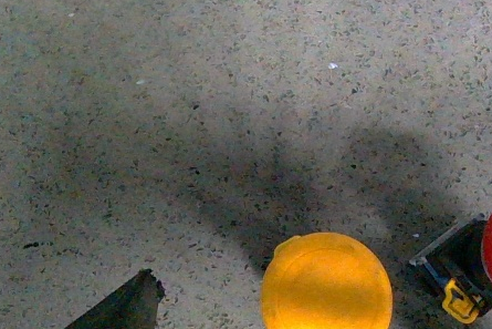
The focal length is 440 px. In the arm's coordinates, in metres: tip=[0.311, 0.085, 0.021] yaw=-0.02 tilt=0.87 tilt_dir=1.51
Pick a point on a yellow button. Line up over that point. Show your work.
Yellow button: at (326, 290)
Going straight down, the gripper lands at: (317, 300)
Offset right in the image ≈ 0.003 m
Offset up in the image ≈ 0.003 m
Image right, in the arm's axes = (cos(yaw), sin(yaw)) = (cos(-0.02), sin(-0.02)) = (1.000, -0.020)
Image up, in the arm's axes = (-sin(yaw), cos(yaw)) = (0.020, 1.000)
Move = offset right × image right + offset up × image up = 0.003 × (1.000, -0.020) + 0.003 × (0.020, 1.000) = (0.003, 0.003) m
Goal = tip + move = (0.311, 0.085) + (0.003, 0.003) = (0.314, 0.088) m
Length of the move = √(0.003² + 0.003²) = 0.004 m
Lined up before the move (within 0.02 m)? 0.004 < 0.02, so yes
